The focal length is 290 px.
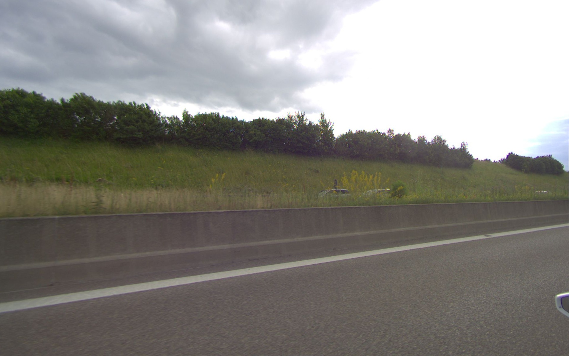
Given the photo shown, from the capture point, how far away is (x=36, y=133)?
31.6 m

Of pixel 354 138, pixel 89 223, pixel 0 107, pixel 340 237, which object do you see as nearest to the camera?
pixel 89 223

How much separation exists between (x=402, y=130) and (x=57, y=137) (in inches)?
2445

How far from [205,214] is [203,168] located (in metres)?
31.5

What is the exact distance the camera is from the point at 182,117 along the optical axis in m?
40.2

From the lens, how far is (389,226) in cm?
767

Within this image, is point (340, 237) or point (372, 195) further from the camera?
point (372, 195)

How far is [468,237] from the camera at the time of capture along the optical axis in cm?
813

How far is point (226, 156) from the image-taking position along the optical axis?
3881 centimetres

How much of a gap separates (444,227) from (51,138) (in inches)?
1542

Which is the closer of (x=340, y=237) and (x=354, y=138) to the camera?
(x=340, y=237)

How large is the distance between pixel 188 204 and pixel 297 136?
4216cm

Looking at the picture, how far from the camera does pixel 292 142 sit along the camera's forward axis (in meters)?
48.0

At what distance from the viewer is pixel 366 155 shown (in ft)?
187

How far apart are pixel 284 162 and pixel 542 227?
3474 centimetres

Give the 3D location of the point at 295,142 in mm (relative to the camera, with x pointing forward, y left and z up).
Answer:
(48262, -1365, 5972)

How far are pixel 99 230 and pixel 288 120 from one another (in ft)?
151

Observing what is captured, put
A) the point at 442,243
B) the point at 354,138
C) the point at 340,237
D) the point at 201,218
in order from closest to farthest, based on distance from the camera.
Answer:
the point at 201,218 < the point at 340,237 < the point at 442,243 < the point at 354,138

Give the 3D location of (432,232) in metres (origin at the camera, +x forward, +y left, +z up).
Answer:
(8.47, -4.23, -1.46)

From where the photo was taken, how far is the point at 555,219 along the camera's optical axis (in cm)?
1280

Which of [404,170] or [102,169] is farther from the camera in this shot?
[404,170]

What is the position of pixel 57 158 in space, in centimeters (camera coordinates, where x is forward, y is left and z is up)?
(2933, 2305, 206)

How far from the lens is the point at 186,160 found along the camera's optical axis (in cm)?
3613
